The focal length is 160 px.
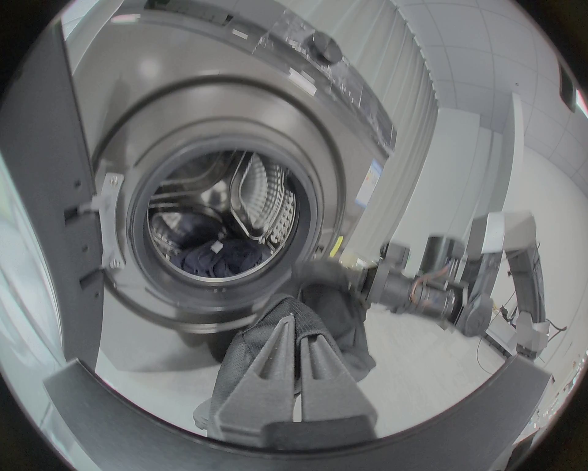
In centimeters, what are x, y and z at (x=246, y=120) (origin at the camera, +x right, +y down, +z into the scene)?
(-6.0, -14.7, 17.1)

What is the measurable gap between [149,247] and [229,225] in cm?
32.4

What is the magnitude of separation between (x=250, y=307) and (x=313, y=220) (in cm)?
24.8

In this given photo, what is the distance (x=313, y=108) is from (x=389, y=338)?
1184mm

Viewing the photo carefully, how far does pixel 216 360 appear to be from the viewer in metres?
0.36

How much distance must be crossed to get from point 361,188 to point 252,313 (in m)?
0.40

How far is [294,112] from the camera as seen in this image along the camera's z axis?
193mm

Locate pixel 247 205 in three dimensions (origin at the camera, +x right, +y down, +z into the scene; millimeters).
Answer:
(-160, -105, 538)

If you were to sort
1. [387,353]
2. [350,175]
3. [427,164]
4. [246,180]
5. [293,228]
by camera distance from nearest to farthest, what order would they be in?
[350,175] < [293,228] < [246,180] < [387,353] < [427,164]

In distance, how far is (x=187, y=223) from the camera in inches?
17.71

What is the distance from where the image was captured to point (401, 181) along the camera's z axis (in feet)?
5.25

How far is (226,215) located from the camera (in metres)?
0.50

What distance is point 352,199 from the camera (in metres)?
0.34

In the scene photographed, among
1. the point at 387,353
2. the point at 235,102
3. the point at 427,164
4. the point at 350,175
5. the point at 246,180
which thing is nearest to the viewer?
the point at 235,102

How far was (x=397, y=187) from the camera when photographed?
1.63 meters

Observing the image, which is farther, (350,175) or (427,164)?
(427,164)

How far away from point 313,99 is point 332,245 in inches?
12.09

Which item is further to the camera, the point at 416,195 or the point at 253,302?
the point at 416,195

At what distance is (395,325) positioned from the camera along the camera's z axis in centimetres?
96.9

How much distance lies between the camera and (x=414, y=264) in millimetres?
1912

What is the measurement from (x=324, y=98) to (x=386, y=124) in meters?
0.20

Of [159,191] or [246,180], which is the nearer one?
[159,191]

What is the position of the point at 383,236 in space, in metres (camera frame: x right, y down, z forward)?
(1.245, 0.022, 2.016)
